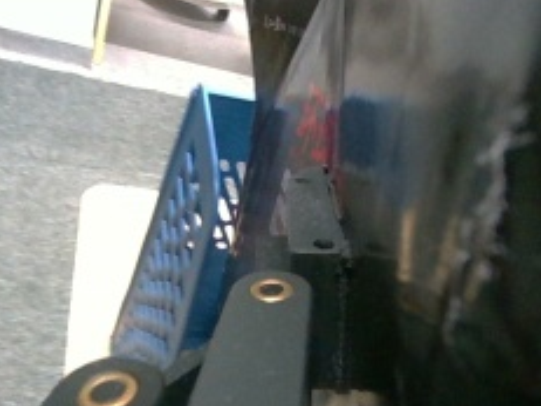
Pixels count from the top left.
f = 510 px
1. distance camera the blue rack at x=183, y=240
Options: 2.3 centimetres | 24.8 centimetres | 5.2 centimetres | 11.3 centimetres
24.8 centimetres
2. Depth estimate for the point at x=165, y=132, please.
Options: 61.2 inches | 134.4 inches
61.2 inches
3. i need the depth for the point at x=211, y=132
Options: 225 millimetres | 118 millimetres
225 millimetres
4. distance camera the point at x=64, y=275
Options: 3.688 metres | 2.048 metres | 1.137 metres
1.137 metres
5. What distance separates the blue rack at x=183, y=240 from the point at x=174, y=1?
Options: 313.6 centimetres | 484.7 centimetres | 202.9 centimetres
202.9 centimetres
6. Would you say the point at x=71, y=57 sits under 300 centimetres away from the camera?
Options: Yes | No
Yes
